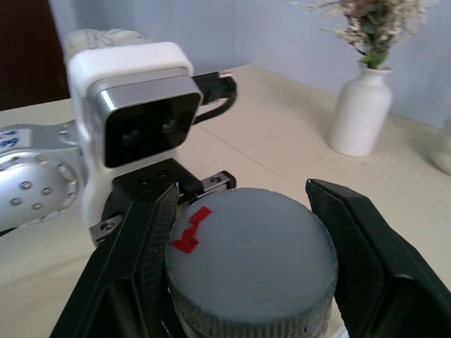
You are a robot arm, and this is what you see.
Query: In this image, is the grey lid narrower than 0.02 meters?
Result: Nope
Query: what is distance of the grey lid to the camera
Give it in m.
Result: 0.071 meters
